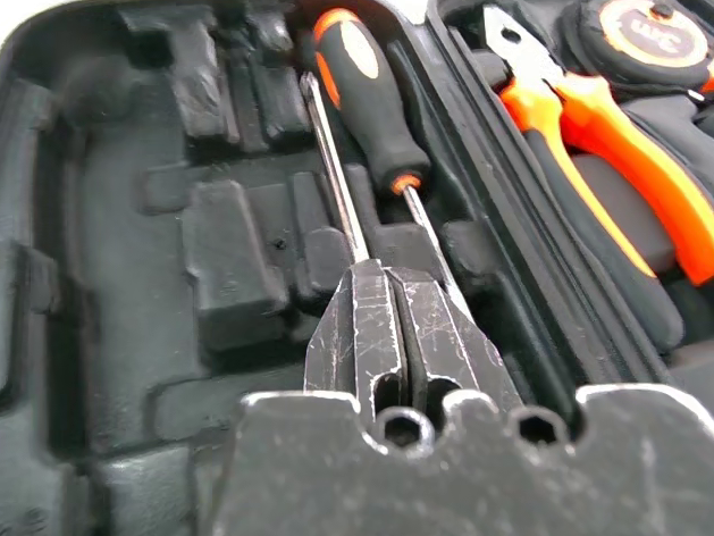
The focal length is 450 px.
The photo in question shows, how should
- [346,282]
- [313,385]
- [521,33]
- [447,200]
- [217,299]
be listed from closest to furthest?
[313,385], [346,282], [217,299], [447,200], [521,33]

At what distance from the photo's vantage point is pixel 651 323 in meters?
0.116

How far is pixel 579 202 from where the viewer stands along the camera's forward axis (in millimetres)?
130

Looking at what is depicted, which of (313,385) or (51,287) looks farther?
(51,287)

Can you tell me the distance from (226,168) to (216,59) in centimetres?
4.4

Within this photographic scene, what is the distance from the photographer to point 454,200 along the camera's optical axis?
0.136 m

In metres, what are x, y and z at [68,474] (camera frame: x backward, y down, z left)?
(-0.089, 0.042, 0.058)

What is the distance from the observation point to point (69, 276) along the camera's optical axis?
118 mm

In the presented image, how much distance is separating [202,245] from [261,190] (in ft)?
0.100

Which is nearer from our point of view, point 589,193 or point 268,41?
point 589,193

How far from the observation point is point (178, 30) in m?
0.158

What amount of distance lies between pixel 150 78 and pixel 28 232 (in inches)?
3.15

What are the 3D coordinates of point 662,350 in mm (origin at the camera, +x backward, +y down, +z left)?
(-113, 21, -77)

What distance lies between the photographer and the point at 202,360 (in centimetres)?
11.6

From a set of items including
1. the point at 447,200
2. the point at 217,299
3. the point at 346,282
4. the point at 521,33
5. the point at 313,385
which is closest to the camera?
the point at 313,385

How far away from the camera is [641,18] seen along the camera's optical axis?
0.185 meters

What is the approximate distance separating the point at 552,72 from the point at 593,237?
0.074 meters

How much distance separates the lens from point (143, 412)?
0.108m

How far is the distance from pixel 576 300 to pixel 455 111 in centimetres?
7.0

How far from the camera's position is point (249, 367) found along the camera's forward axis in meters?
0.116

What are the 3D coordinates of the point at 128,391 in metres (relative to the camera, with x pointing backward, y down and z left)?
(-0.110, 0.031, 0.057)

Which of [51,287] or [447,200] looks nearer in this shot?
[51,287]

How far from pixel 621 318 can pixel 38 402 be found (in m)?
0.136
